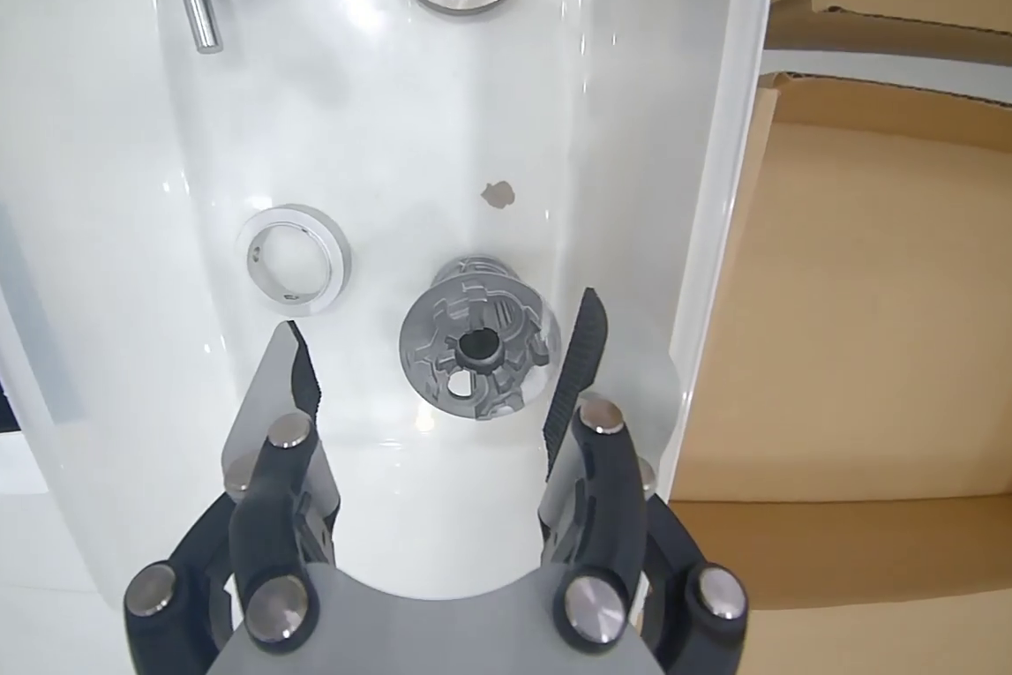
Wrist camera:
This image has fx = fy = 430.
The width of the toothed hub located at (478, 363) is 2 inches.
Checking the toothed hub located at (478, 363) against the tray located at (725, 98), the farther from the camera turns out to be the toothed hub.
